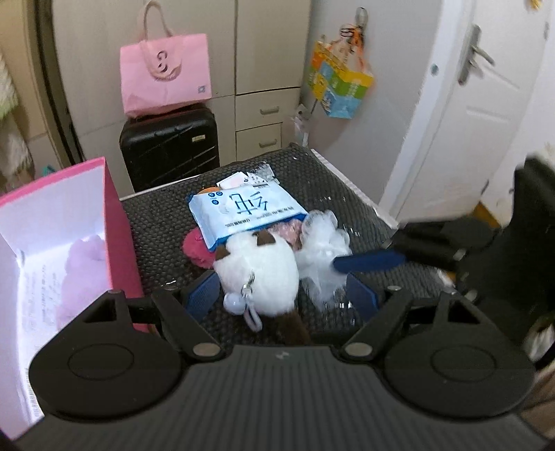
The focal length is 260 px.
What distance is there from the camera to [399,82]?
2.176ft

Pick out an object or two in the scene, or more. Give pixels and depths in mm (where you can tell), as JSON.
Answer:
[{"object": "blue-white tissue pack", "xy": [242, 212], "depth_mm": 278}, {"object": "white door", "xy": [461, 114], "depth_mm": 707}, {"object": "pink box", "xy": [116, 226]}, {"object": "white mesh pouf", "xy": [321, 243]}, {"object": "pink bag", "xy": [164, 79], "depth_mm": 721}, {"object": "dark mat", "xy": [163, 222], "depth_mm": 323}]

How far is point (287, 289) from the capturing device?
22.2cm

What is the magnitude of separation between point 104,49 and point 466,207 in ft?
6.429

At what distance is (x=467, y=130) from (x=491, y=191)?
77.9cm

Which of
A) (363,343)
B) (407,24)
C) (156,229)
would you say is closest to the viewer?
(363,343)

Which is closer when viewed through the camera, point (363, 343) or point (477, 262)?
point (363, 343)

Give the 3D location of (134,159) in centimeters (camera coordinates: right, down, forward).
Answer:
(-49.5, -18.6, 76.4)

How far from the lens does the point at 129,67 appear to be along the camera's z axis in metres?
0.650

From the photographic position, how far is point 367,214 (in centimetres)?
36.1

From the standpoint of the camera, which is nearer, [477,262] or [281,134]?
[477,262]

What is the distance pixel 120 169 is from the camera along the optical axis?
0.964 metres

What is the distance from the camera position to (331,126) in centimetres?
105.7

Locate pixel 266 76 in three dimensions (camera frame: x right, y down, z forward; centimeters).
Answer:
(-6.4, -61.3, 103.5)

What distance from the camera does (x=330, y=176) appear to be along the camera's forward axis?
40.8 centimetres

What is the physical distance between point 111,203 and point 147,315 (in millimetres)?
184

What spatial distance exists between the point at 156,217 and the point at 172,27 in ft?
2.618

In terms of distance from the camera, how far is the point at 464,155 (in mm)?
885
